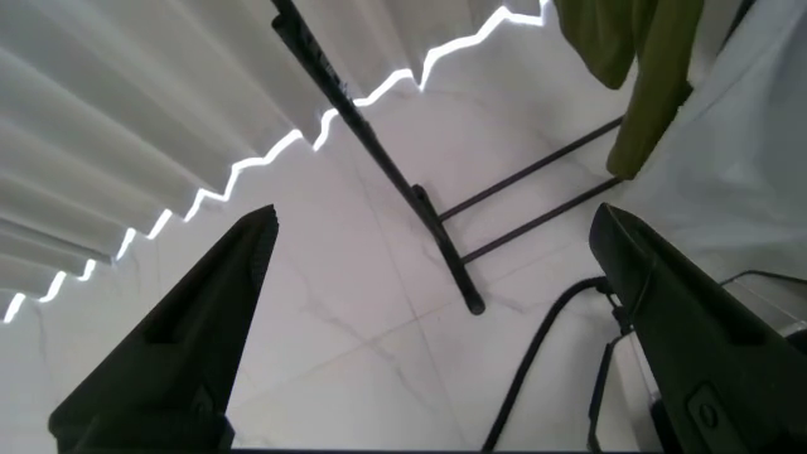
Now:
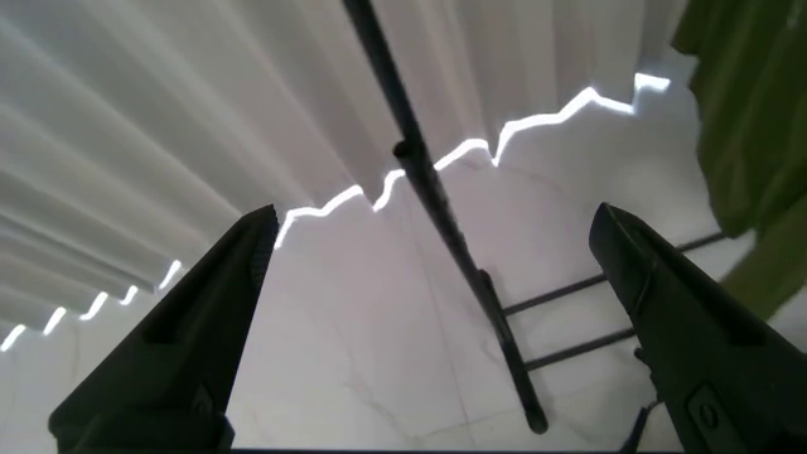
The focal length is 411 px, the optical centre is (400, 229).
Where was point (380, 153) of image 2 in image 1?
[313, 96]
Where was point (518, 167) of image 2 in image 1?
[443, 89]
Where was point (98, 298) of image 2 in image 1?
[57, 277]
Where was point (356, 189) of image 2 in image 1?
[295, 133]
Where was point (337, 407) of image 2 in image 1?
[300, 329]
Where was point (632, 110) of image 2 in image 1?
[541, 22]
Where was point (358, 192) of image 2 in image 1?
[298, 135]
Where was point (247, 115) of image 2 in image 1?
[170, 64]
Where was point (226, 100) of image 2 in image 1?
[145, 49]
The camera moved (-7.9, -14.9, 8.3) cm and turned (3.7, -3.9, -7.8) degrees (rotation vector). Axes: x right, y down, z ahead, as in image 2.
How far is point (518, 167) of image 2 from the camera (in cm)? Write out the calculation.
Match in image 1: (443, 89)
Lens distortion: small
Corrected for the turn = (443, 89) rotated by (-3.7, 3.9, 7.8) degrees = (487, 126)
Parallax in y = 126 - 167 = -41 px
Pixels from centre = 126 - 229 = -103 px
Depth = (focal length · move down - pixels from centre · move ahead) / parallax = (411 · (-14.9) - (-103) · 8.3) / (-41) = (-6123.9 - (-854.9)) / (-41) = -5269 / (-41) = 128.5 cm
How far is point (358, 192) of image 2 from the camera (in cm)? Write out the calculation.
Match in image 1: (298, 135)
Lens distortion: small
Corrected for the turn = (298, 135) rotated by (-3.7, 3.9, 7.8) degrees = (340, 153)
Parallax in y = 153 - 192 = -39 px
Pixels from centre = 153 - 229 = -76 px
Depth = (focal length · move down - pixels from centre · move ahead) / parallax = (411 · (-14.9) - (-76) · 8.3) / (-39) = (-6123.9 - (-630.8)) / (-39) = -5493.1 / (-39) = 140.8 cm
